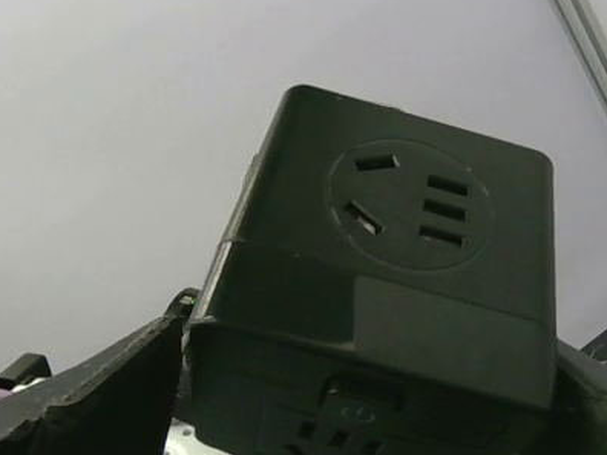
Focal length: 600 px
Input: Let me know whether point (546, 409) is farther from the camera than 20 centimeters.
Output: No
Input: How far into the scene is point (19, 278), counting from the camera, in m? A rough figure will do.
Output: About 0.74 meters
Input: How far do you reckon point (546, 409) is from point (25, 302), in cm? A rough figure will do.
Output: About 75 centimeters
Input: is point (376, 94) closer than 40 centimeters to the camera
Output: No
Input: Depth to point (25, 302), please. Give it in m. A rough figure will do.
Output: About 0.74 meters
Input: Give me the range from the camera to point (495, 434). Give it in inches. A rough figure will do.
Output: About 4 inches
